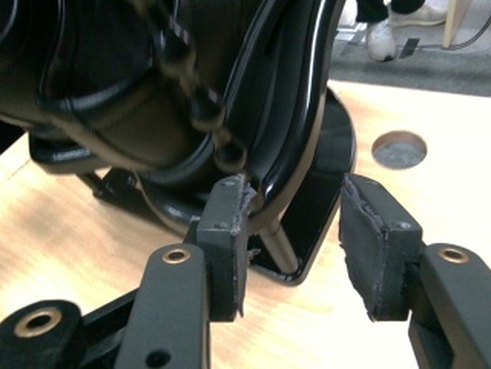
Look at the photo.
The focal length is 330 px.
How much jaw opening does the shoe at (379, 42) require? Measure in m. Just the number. 0.11
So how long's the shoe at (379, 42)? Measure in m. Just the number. 0.17
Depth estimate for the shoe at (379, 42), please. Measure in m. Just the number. 1.42
